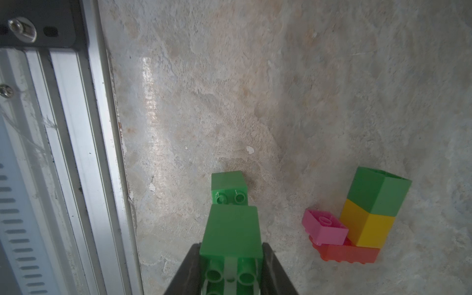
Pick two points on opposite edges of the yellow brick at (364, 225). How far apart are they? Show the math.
Physical span ≈ 3.7 cm
Edges: (356, 245), (369, 213)
Span in the image = √((369 − 356)² + (245 − 213)²) = 35 px
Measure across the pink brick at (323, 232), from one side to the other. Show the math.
Physical span ≈ 3.9 cm
Edges: (322, 244), (327, 211)
Span in the image = √((327 − 322)² + (244 − 211)²) = 33 px
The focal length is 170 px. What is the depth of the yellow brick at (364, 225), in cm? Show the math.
Distance from the camera = focal length × physical span / span in the image = 170 × 3.7 / 35 = 18.0 cm
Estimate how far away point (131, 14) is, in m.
0.142
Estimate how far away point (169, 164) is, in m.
0.174
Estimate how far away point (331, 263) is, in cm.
22.7
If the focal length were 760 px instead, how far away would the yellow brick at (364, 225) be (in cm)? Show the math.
Distance from the camera = focal length × physical span / span in the image = 760 × 3.7 / 35 = 80.3 cm
